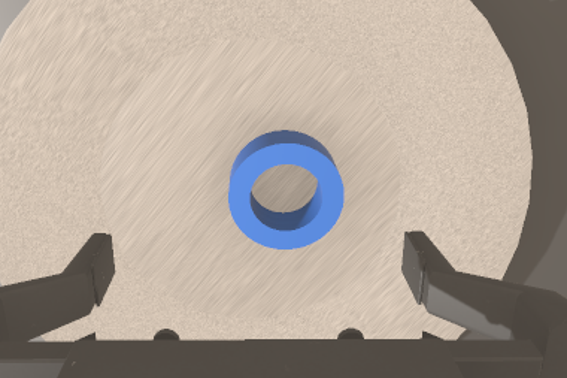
left-right and up-down from the gripper's centerline to the plate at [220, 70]: left: 16 millimetres, then up: 32 millimetres
the roll of tape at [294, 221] left/right of gripper: right
sideways move to the point at [321, 180]: right: 28 millimetres
the plate camera distance: 238 millimetres
